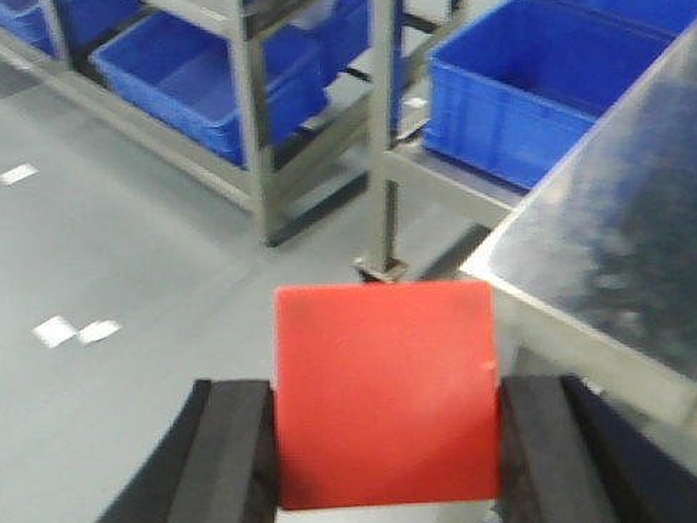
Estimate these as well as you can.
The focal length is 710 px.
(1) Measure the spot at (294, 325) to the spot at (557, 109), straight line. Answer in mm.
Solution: The distance is about 962 mm.
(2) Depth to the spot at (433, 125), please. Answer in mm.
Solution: Close to 1155 mm.
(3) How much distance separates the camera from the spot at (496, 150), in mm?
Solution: It's about 1103 mm away.
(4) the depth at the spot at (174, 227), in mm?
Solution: Somewhere near 1583 mm.
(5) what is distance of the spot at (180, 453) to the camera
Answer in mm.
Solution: About 97 mm.
